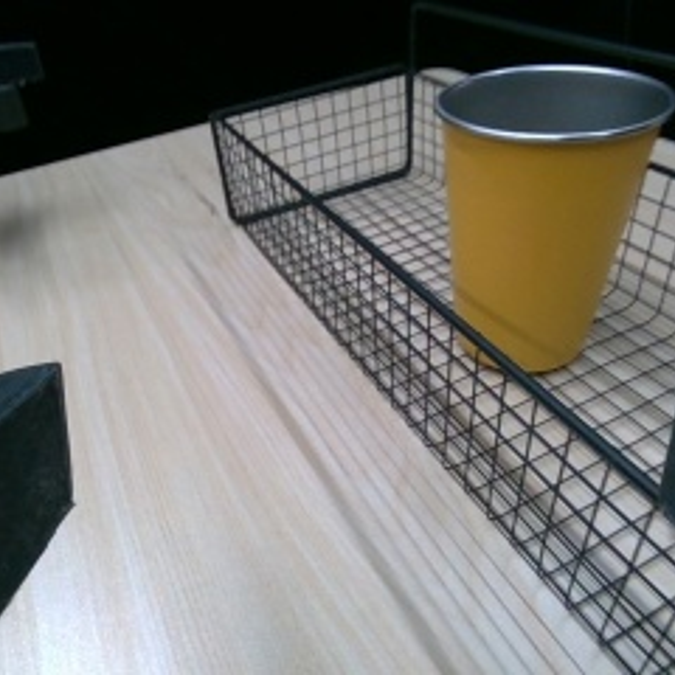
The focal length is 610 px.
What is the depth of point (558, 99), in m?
0.26
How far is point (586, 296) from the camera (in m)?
0.25
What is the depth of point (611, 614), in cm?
17.9
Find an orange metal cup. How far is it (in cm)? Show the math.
Pixel: (544, 203)
Edge pixels: (445, 169), (621, 237)
Apparent size = sqrt((621 - 445)^2 + (237 - 169)^2) = 189 px
True size ≈ 7.1 cm
Depth = focal length * true size / apparent size = 610 * 7.1 / 189 = 22.9 cm
